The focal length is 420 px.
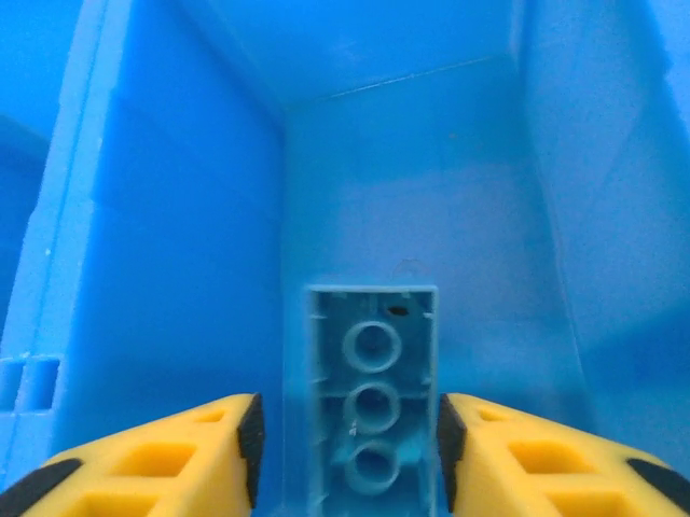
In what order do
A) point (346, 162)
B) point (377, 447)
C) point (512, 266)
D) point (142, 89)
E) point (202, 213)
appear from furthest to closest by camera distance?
point (346, 162)
point (512, 266)
point (202, 213)
point (142, 89)
point (377, 447)

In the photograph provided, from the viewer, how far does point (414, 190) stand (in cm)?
20.3

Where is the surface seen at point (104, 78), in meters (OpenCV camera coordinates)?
(-0.074, -0.053, 0.126)

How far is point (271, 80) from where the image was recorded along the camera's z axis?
0.215 metres

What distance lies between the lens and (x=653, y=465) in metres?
0.061

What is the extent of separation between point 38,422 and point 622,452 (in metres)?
0.115

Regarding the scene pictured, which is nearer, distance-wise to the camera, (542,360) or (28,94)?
(542,360)

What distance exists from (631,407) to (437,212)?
10.8cm

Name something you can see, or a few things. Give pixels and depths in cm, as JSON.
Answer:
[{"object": "light-blue brick", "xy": [372, 400], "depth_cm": 10.7}]

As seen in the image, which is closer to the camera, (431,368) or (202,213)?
(431,368)

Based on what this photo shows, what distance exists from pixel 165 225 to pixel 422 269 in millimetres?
108

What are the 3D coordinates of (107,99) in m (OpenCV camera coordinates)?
(-0.071, -0.045, 0.122)

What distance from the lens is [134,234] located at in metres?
0.122

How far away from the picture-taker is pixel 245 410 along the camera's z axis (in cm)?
8.1

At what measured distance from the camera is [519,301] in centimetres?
17.3

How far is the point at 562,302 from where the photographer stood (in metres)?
0.166

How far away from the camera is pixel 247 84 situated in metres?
0.202

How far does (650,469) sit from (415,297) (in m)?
0.056
